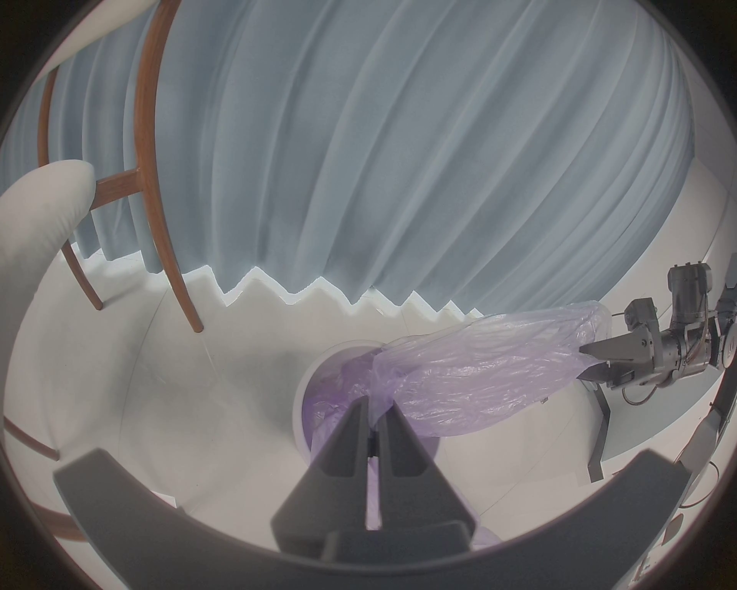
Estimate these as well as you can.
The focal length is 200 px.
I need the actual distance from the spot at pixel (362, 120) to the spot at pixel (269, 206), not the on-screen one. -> 11.0 inches.
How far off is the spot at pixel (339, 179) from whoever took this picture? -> 14.6 inches.
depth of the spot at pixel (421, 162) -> 13.6 inches.
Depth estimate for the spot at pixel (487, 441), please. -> 20.1 inches.
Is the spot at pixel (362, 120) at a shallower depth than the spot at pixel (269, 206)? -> Yes.
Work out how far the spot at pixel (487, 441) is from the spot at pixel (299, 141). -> 37.7 inches.
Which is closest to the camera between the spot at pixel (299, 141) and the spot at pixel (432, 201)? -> The spot at pixel (299, 141).
